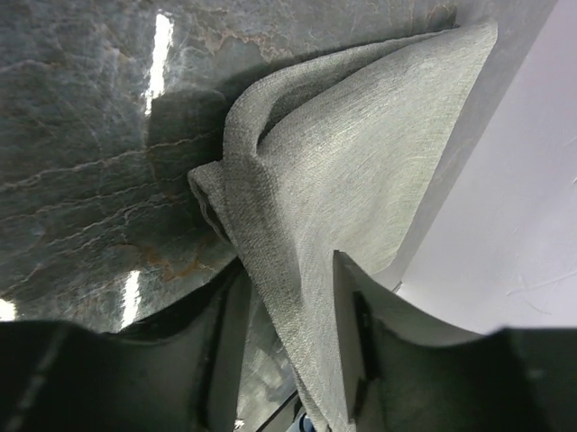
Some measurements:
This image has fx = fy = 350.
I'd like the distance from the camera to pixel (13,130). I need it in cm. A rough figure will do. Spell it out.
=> seven centimetres
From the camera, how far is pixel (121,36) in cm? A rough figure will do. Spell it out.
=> eight centimetres
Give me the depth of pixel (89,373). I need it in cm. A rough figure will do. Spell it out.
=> four centimetres
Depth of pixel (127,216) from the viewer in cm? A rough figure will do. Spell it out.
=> ten centimetres
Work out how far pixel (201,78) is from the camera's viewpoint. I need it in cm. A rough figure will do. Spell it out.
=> ten centimetres
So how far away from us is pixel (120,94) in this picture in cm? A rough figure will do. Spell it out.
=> eight centimetres
